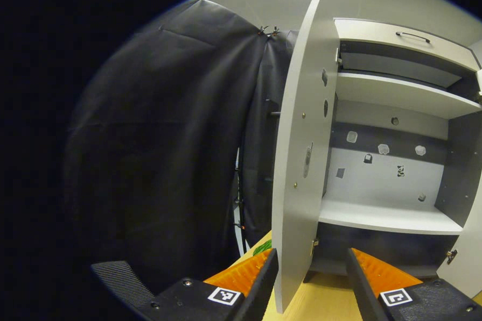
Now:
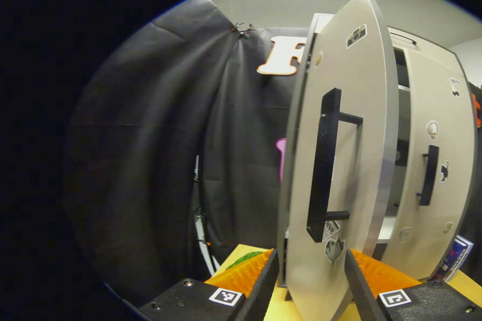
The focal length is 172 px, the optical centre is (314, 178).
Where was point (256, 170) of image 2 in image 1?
hidden
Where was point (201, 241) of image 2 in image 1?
[237, 225]
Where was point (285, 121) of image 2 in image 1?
hidden
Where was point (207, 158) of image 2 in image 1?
[247, 150]
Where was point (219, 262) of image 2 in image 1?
[249, 246]
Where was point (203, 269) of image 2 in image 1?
[235, 252]
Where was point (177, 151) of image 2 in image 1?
[220, 144]
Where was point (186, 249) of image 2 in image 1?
[221, 231]
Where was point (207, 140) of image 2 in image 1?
[247, 134]
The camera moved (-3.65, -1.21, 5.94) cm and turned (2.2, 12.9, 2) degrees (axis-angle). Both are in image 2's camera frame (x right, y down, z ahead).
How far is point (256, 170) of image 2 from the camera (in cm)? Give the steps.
Same point in image 1: hidden, so can't triangulate
Depth ≈ 72.1 cm
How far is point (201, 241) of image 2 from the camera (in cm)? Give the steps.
Same point in image 1: (237, 225)
Lens distortion: too large to triangulate
Depth ≈ 70.1 cm
